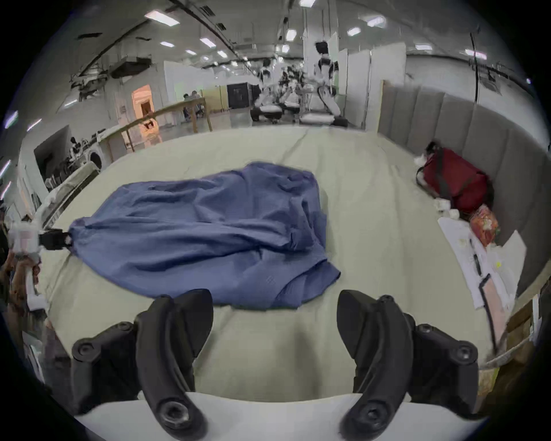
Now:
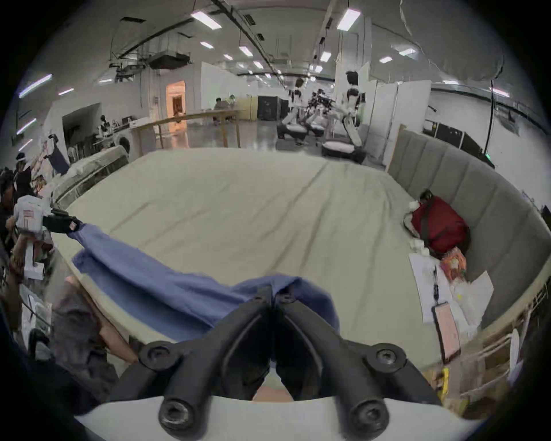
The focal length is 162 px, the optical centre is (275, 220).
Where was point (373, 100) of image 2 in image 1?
[346, 70]
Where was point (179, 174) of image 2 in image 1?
[137, 172]
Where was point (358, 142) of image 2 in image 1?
[337, 111]
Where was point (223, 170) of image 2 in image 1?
[184, 156]
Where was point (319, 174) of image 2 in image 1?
[303, 139]
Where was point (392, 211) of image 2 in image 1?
[399, 169]
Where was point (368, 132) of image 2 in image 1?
[345, 102]
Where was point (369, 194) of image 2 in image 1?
[367, 153]
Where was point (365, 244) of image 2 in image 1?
[383, 213]
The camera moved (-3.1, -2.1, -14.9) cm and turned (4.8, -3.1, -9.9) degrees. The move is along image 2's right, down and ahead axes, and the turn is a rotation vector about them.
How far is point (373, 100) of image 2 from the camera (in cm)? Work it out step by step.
Same point in image 1: (346, 70)
Lens distortion: too large to triangulate
Depth: about 271.9 cm
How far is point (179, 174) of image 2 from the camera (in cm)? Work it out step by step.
Same point in image 1: (137, 172)
Lens distortion: too large to triangulate
Depth: about 68.7 cm
